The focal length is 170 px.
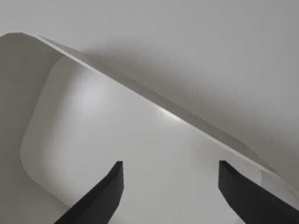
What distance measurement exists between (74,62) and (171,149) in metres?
0.157

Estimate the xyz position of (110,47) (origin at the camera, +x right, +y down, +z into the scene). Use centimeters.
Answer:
(-4.7, -7.6, 20.6)

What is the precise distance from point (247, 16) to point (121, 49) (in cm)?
13.5

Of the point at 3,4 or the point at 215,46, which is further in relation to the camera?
the point at 3,4

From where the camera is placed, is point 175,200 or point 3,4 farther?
point 3,4

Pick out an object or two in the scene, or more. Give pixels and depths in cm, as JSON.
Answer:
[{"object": "bin", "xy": [101, 128], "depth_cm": 21.6}]

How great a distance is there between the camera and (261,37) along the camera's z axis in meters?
0.171

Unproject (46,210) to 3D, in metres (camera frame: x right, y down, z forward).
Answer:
(-0.131, 0.124, 0.219)

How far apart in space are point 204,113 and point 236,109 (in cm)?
3.2

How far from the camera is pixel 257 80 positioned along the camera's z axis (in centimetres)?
17.6

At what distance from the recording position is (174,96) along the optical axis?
0.195m

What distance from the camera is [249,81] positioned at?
17.8 cm

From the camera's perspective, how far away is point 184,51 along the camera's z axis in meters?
0.188

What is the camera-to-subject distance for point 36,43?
0.554 feet

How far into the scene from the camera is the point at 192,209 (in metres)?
0.202

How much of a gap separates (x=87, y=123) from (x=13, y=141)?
4.19 inches

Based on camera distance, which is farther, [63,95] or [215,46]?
[63,95]

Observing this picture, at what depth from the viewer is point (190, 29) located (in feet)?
0.605
